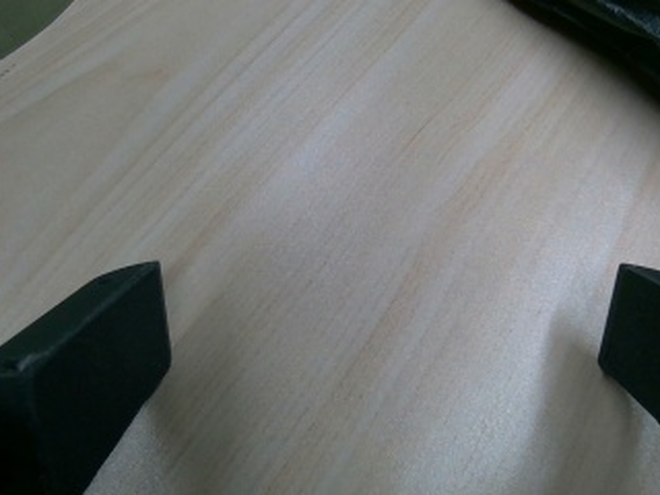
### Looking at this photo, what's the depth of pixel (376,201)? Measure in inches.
4.5 in or so.

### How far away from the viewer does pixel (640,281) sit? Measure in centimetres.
Around 7.5 cm.

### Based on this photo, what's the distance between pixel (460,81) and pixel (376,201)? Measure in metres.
I'd say 0.050 m.

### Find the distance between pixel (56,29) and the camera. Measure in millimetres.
That's 147 mm.

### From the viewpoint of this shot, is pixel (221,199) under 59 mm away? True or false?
false

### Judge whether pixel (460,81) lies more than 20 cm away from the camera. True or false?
false

